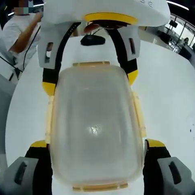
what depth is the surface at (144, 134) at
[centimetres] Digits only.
8.9
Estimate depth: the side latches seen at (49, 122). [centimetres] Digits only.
9.2
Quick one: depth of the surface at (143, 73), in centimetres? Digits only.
23.7
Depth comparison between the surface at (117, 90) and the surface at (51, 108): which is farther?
surface at (117, 90)
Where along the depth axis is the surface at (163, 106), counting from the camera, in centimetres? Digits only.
18.3
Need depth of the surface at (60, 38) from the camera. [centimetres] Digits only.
6.9
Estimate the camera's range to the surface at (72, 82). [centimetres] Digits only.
12.4
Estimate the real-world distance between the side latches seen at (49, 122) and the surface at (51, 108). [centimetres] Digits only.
1.9
